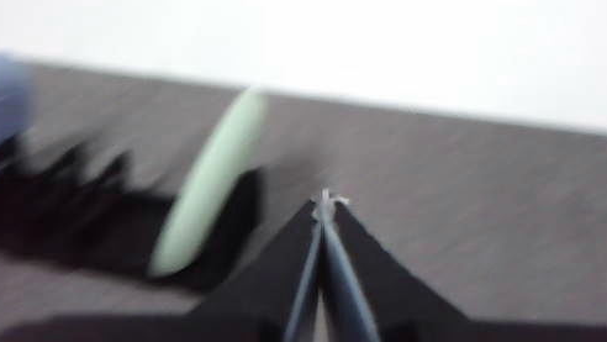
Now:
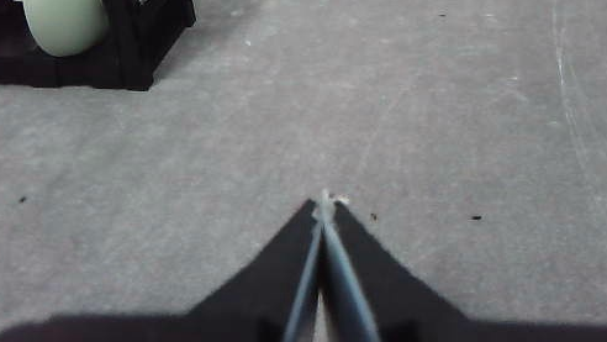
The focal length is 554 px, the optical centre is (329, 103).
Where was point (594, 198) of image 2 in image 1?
out of view
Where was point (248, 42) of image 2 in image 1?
hidden
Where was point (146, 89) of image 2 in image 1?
hidden
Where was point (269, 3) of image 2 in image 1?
hidden
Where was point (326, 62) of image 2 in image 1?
hidden
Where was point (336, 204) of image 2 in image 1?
on the gripper
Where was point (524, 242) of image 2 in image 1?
out of view
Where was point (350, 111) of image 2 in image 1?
out of view
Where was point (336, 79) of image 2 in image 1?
hidden
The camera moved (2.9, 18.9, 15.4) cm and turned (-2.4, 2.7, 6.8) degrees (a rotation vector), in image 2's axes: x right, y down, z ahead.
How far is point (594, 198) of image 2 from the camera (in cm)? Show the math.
Same point in image 1: out of view, so can't triangulate
Depth: about 29.1 cm
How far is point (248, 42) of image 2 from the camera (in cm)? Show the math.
Same point in image 1: hidden, so can't triangulate
Depth: about 45.7 cm
